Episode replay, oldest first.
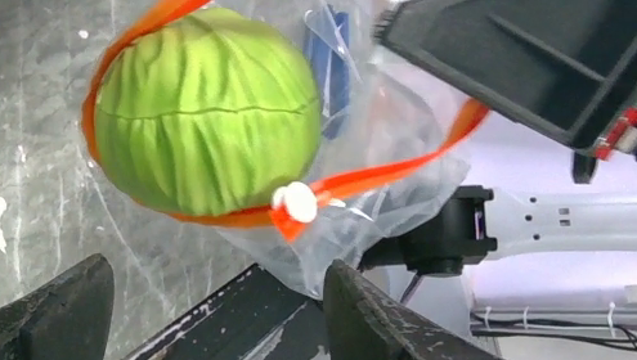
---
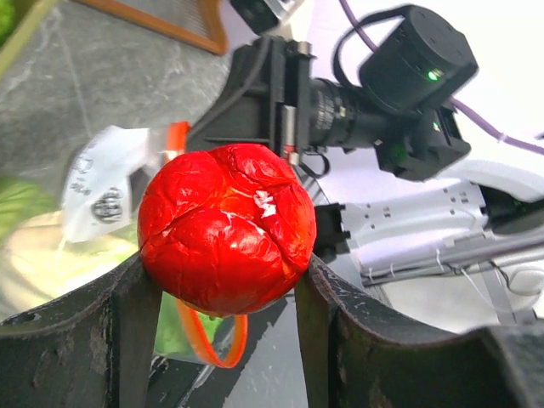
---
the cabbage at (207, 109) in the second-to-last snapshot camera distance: 19.6 cm
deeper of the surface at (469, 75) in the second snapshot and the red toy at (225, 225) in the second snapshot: The surface at (469, 75) in the second snapshot
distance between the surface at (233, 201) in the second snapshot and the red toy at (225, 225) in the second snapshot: 0.8 cm
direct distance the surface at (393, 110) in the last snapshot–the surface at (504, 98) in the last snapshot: 51.6 cm
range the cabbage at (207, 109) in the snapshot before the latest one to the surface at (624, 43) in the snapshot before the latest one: 14.5 cm
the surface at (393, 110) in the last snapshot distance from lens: 30.1 cm
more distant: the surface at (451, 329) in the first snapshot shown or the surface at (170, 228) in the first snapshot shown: The surface at (451, 329) in the first snapshot shown
